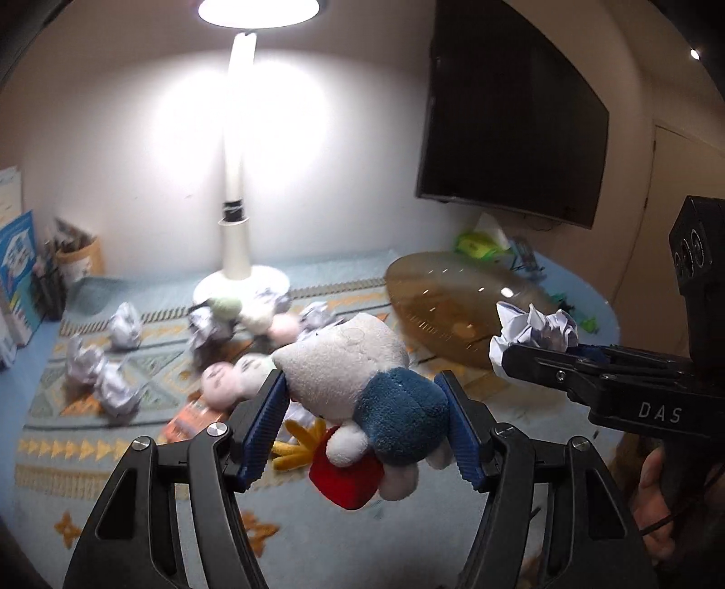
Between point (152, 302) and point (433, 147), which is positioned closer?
point (152, 302)

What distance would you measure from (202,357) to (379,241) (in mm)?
430

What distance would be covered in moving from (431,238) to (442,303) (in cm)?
25.4

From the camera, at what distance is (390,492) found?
9.1cm

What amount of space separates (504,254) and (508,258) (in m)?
0.023

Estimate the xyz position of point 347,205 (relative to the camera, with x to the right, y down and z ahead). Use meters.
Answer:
(-0.024, -0.190, 0.517)

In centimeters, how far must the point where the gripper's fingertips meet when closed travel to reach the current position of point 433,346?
18.3

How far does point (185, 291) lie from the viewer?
40.4 centimetres

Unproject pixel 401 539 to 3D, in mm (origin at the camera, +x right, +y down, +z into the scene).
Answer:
(31, 179, 152)

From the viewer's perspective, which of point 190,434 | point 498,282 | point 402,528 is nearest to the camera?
point 402,528

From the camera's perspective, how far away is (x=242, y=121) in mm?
305

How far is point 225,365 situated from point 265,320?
2.47 inches

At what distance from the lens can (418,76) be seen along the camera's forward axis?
41.0 centimetres

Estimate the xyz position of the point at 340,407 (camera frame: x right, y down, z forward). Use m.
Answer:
(-0.007, 0.040, 0.100)

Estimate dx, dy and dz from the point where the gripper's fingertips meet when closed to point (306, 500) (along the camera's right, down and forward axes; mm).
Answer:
(-42, 120, 45)

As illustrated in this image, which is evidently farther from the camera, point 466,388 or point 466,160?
point 466,160

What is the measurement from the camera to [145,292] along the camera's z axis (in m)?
0.383

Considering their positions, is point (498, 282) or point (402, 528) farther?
point (498, 282)

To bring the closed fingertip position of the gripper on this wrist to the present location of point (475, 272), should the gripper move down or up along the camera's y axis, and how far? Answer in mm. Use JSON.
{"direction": "up", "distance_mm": 89}

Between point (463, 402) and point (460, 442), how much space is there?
0.051ft

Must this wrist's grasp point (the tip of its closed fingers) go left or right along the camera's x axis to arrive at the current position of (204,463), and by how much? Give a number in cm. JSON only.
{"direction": "left", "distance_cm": 4.0}

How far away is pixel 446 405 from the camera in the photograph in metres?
0.093

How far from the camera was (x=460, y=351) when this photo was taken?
0.267 metres

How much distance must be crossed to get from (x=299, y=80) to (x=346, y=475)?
51.4cm

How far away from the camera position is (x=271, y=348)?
0.325 metres

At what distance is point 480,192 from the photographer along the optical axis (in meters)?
0.497

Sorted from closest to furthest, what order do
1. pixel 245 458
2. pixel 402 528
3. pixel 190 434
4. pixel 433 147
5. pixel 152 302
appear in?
pixel 245 458
pixel 402 528
pixel 190 434
pixel 152 302
pixel 433 147
